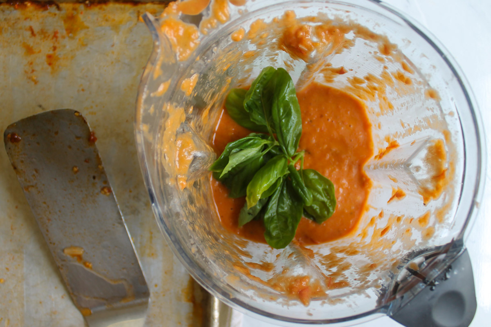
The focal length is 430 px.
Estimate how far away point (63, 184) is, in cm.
34.3
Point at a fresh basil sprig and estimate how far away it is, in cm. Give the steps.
Position in the image: (271, 161)
Endpoints: (261, 71), (289, 241)
Span in the image = sqrt((289 - 261)^2 + (241 - 71)^2) = 172 px
True span: about 12.1 cm
Depth = focal length * true span / span in the image = 430 * 12.1 / 172 = 30.2 cm
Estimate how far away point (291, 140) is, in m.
0.291
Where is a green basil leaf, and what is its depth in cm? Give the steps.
Position in the image: (285, 111)
Endpoints: (280, 68), (290, 156)
Span in the image = sqrt((290 - 280)^2 + (156 - 68)^2) = 89 px
True span: about 5.9 cm
Depth = focal length * true span / span in the image = 430 * 5.9 / 89 = 28.5 cm
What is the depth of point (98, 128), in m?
0.354
